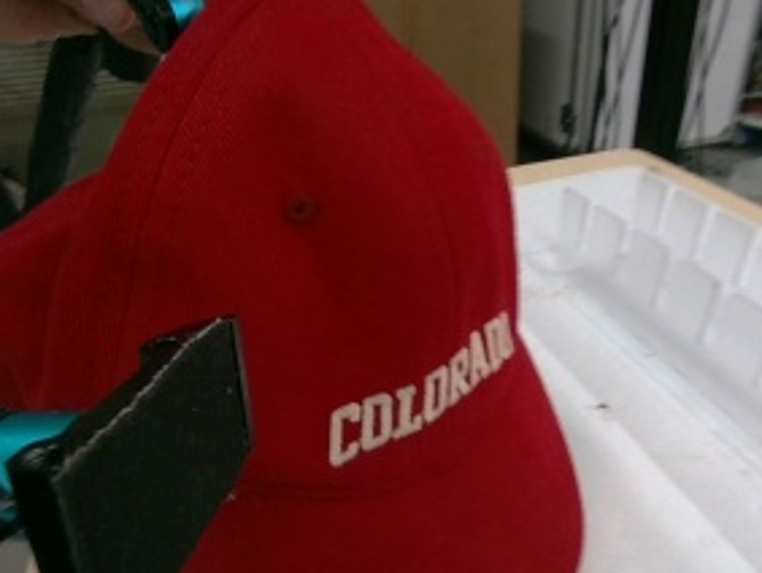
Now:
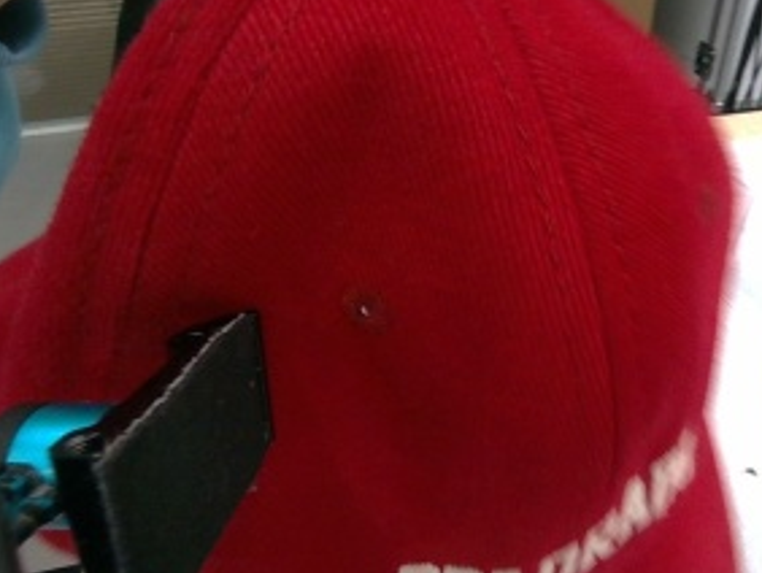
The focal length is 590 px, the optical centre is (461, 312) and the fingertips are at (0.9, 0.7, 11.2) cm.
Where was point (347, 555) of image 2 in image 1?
[290, 422]
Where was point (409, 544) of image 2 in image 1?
[336, 394]
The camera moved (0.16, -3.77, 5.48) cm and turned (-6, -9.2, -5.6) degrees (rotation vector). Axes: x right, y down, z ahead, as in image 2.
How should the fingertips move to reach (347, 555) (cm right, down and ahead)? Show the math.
In image 1: (290, 422)
Lens distortion: small
Corrected for the turn = (290, 422) rotated by (6, 9.2, 5.6) degrees = (384, 345)
Disparity in y = 345 - 555 = -210 px
Pixels from centre = 345 - 312 = 33 px
Depth = (focal length * move down - pixels from centre * move ahead) / disparity = (590 * (-3.77) - 33 * 5.48) / (-210) = (-2224.3 - 180.84) / (-210) = -2405.14 / (-210) = 11.5 cm
Right of the camera = (x - centre x) * depth / focal length = (347 - 461) * 11.5 / 590 = -2.2 cm
Down from the camera = (y - centre y) * depth / focal length = (555 - 312) * 11.5 / 590 = 4.7 cm
From the fingertips = (right, down, depth) - fingertips = (-2.2, 4.7, 11.5) - (0.9, 0.7, 11.2) = (-3.1, 4.0, 0.3) cm
Is that point where the fingertips would close? no
